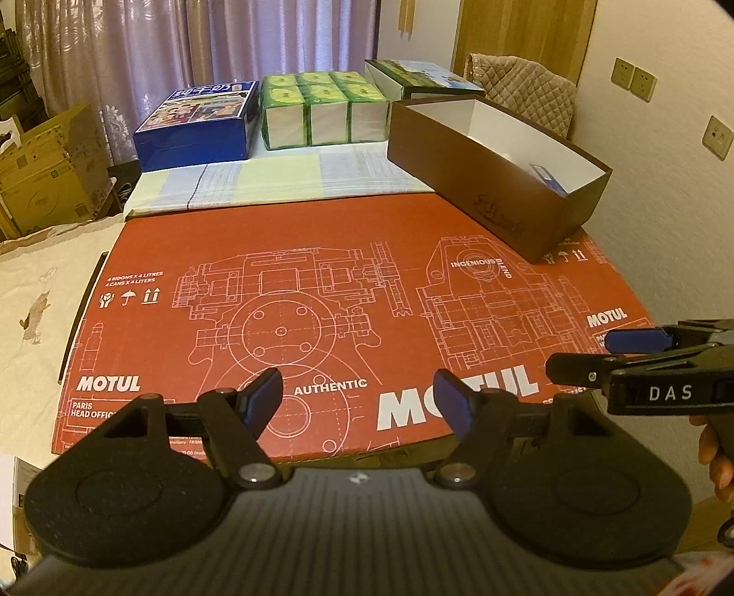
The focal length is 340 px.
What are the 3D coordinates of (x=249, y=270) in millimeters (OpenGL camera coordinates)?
(-136, 28, -407)

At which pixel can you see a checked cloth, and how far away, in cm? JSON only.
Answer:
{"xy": [275, 179], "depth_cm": 54.5}

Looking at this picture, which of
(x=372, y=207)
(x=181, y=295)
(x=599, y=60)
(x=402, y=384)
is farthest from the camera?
(x=599, y=60)

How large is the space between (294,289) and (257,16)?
4.847 feet

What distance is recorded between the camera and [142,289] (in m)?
0.37

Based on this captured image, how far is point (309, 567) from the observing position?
0.124ft

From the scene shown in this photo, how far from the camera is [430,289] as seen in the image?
1.316 feet

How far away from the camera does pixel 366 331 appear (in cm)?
35.6

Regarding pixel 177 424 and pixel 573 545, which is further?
pixel 177 424

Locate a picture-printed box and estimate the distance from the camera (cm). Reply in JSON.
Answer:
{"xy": [422, 78], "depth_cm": 63.0}

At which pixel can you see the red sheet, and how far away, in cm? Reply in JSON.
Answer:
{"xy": [321, 284], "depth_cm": 39.7}

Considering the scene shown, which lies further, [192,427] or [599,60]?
[599,60]

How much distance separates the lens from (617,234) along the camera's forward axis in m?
0.86

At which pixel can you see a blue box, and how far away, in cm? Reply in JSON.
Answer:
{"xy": [197, 129], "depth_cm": 51.9}

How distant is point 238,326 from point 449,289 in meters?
0.25

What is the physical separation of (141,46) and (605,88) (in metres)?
1.89

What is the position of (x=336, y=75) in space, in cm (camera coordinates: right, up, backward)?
(-5.6, 51.9, -70.3)

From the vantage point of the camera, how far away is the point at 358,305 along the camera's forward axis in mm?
379

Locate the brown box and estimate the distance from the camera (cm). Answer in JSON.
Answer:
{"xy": [496, 202], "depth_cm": 44.9}

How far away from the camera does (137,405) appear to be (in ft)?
0.26

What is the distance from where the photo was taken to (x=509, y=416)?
0.08 metres

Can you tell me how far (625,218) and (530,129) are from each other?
56.7 centimetres
